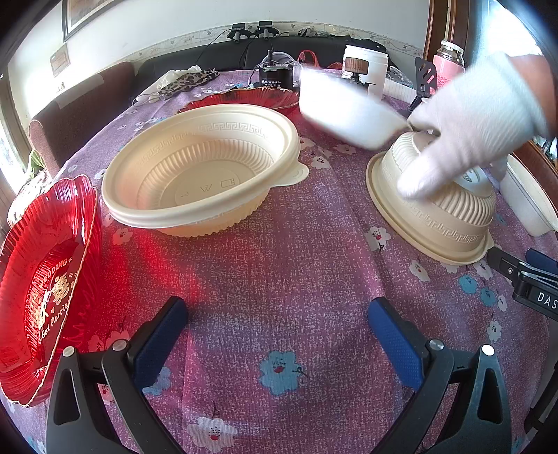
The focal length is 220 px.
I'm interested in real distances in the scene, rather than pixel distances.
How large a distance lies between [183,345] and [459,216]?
7.58 inches

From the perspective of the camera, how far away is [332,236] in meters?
0.140

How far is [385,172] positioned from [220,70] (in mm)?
1389

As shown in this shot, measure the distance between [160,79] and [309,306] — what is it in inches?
24.99

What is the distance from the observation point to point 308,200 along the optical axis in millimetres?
160

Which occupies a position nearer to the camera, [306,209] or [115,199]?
[115,199]

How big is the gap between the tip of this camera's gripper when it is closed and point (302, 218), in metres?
0.053

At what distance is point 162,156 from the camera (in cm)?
17.0

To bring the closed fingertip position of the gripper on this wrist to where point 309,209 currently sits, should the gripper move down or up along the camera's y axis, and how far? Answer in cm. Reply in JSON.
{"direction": "up", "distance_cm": 5.4}

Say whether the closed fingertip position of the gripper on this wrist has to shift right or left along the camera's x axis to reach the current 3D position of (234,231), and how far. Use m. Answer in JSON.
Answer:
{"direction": "left", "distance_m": 0.029}

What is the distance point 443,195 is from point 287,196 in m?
0.117

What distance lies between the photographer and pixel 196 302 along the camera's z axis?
113 millimetres

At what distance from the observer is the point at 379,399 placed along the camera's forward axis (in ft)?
0.257

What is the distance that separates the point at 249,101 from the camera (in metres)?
0.281

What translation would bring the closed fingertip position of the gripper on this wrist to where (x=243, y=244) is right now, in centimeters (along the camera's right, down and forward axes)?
(-2.2, -2.9, 0.6)

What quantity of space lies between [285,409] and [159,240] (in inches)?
5.27

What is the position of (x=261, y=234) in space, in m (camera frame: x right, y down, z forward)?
(-0.011, -0.001, 0.142)

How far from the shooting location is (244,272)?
12.5cm

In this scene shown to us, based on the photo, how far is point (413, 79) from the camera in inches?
44.94

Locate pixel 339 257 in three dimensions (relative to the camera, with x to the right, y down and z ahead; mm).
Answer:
(38, 14, 130)

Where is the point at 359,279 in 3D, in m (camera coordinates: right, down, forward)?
(0.049, 0.026, 0.121)

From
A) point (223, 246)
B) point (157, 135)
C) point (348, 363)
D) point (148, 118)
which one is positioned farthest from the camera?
point (148, 118)

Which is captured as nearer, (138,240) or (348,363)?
(348,363)

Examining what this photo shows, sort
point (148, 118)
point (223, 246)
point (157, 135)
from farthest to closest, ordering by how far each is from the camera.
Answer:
point (148, 118), point (157, 135), point (223, 246)

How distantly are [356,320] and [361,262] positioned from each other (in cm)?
3.8

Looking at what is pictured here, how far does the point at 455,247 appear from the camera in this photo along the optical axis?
124mm

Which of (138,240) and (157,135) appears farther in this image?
(157,135)
